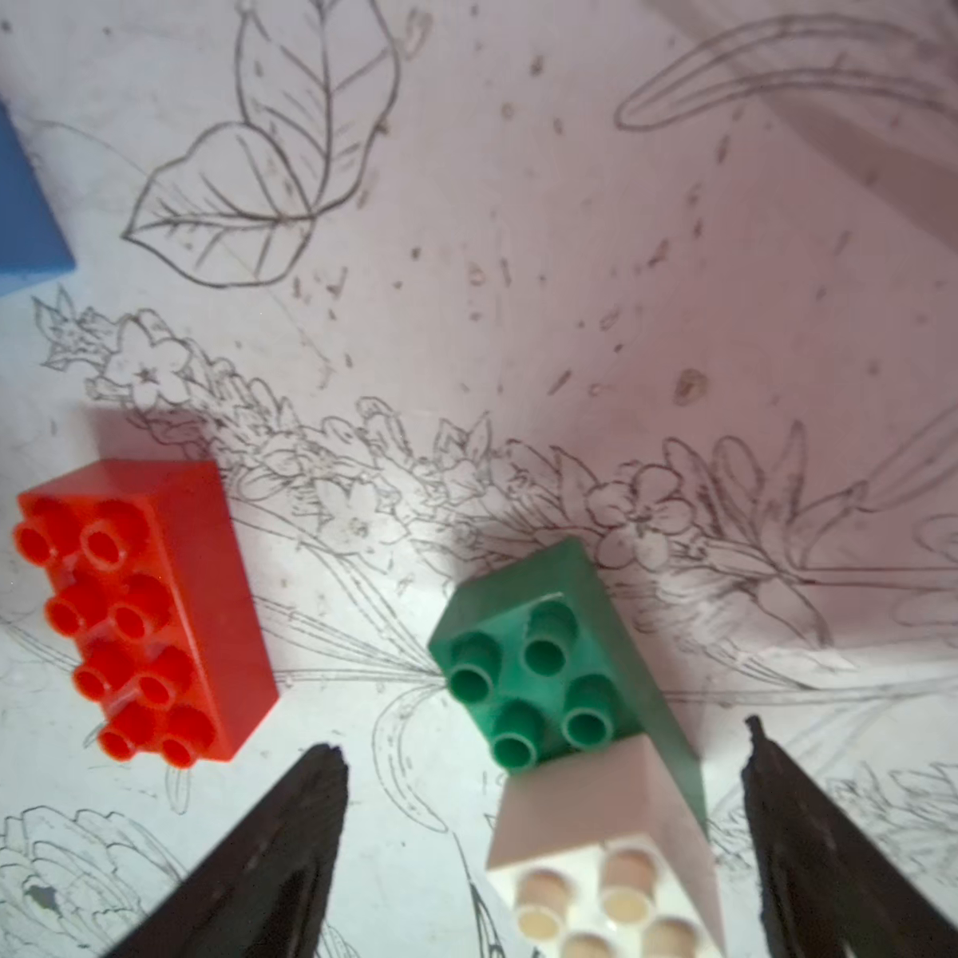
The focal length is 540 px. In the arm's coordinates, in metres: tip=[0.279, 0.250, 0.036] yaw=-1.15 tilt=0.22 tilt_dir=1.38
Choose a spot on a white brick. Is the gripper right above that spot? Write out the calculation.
White brick: at (604, 862)
Going straight down, the gripper lands at: (551, 740)
Error right in the image ≈ 0.011 m
Error up in the image ≈ -0.006 m
Image right, in the arm's axes = (cos(yaw), sin(yaw)) = (cos(-1.15), sin(-1.15)) = (0.408, -0.913)
Image up, in the arm's axes = (-sin(yaw), cos(yaw)) = (0.913, 0.408)
Move = error right · image right + error up · image up = 0.011 · (0.408, -0.913) + (-0.006) · (0.913, 0.408) = (-0.001, -0.012) m
Target = tip + move = (0.279, 0.250) + (-0.001, -0.012) = (0.278, 0.238) m
Distance to move = √((-0.001)² + (-0.012)²) = 0.012 m
Lined up (within 0.02 m)? 0.012 < 0.02, so yes
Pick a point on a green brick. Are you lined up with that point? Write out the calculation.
Green brick: at (532, 663)
Going straight down, the gripper lands at: (551, 740)
Error right in the image ≈ -0.003 m
Error up in the image ≈ 0.017 m
Image right, in the arm's axes = (cos(yaw), sin(yaw)) = (cos(-1.15), sin(-1.15)) = (0.408, -0.913)
Image up, in the arm's axes = (-sin(yaw), cos(yaw)) = (0.913, 0.408)
Move = error right · image right + error up · image up = -0.003 · (0.408, -0.913) + 0.017 · (0.913, 0.408) = (0.014, 0.010) m
Target = tip + move = (0.279, 0.250) + (0.014, 0.010) = (0.293, 0.260) m
Distance to move = √(0.014² + 0.010²) = 0.017 m
Lined up (within 0.02 m)? 0.017 < 0.02, so yes
